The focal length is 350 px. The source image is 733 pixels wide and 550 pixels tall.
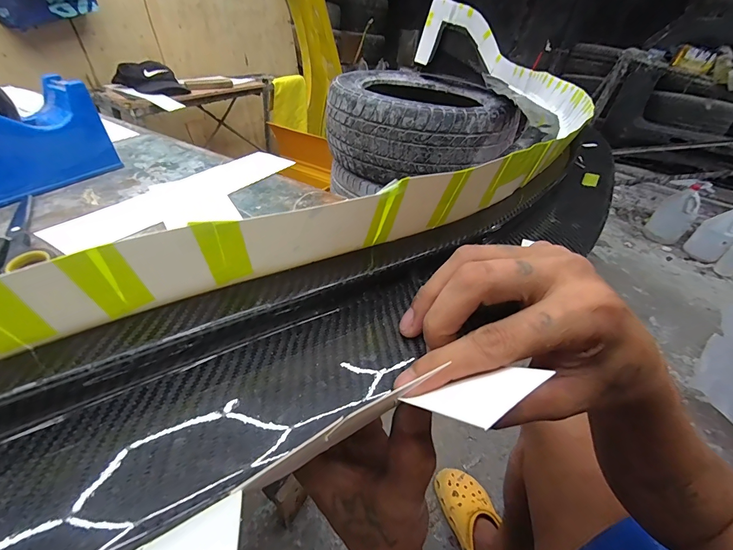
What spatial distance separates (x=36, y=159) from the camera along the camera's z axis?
0.327m

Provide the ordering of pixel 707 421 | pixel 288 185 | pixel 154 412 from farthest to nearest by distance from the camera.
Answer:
pixel 707 421, pixel 288 185, pixel 154 412

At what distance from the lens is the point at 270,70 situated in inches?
75.83

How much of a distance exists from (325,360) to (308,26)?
2.446 metres

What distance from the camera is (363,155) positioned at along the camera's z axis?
1.018 meters

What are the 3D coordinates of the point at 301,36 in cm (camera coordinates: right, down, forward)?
(-38.6, -141.8, 208.5)

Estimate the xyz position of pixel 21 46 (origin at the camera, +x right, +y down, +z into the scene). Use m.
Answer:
(-1.070, -0.709, 1.087)

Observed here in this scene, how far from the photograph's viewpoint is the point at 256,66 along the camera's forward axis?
1.858 meters

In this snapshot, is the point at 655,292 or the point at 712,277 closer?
the point at 655,292

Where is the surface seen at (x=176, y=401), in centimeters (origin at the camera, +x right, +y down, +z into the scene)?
(-8.1, 5.4, 15.0)

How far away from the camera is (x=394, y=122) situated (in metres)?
0.927

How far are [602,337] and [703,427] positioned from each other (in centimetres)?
142.0

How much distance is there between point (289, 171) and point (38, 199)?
1396 mm

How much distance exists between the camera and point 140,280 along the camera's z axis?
0.144 metres

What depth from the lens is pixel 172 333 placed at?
0.492ft

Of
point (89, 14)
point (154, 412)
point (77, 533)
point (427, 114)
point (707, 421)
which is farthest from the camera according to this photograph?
point (89, 14)

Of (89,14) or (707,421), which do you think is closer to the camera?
(707,421)

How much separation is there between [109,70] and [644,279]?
2.427 meters

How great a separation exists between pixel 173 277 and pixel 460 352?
0.128 m

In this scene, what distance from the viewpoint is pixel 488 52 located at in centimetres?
113.8

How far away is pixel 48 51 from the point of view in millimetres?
1148

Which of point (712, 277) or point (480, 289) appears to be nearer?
point (480, 289)

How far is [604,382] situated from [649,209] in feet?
9.244
